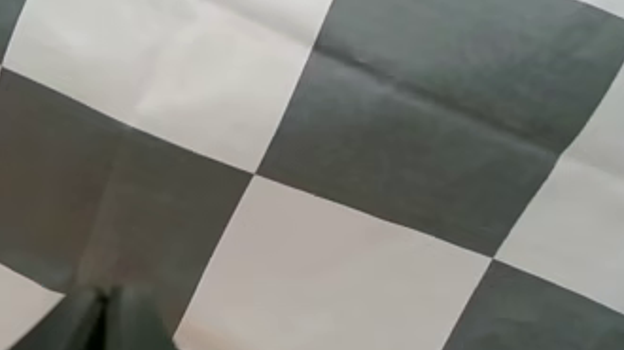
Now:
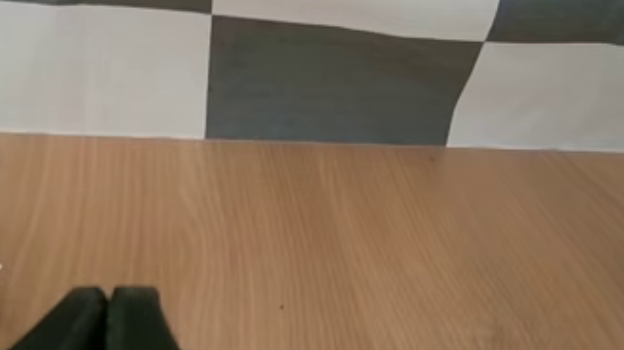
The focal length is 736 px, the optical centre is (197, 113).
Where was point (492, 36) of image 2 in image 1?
out of view
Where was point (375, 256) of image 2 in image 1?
out of view
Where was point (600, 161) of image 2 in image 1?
out of view
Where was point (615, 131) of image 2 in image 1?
out of view
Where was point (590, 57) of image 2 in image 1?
out of view
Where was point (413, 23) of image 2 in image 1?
out of view
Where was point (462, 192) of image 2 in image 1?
out of view
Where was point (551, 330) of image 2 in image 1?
out of view
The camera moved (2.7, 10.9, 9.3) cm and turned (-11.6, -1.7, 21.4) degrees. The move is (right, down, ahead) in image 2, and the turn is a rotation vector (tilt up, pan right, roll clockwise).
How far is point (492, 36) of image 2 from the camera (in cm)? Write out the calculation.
Same point in image 1: out of view, so can't triangulate
Depth by eye ~ 43.1 cm
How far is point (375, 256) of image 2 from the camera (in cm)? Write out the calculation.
Same point in image 1: out of view, so can't triangulate
Depth by eye ~ 38.2 cm
